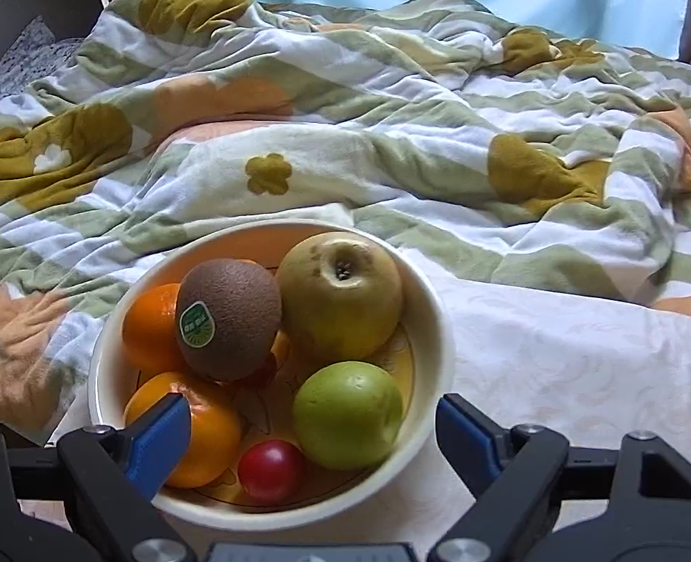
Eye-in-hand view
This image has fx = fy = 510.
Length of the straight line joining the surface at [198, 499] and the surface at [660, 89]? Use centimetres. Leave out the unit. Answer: 98.4
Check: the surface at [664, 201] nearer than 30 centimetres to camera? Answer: No.
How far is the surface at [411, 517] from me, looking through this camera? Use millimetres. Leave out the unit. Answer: 232
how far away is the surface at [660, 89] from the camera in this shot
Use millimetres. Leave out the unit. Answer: 789
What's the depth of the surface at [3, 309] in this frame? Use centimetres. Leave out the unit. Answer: 60.3
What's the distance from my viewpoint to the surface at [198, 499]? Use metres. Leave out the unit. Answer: 0.223
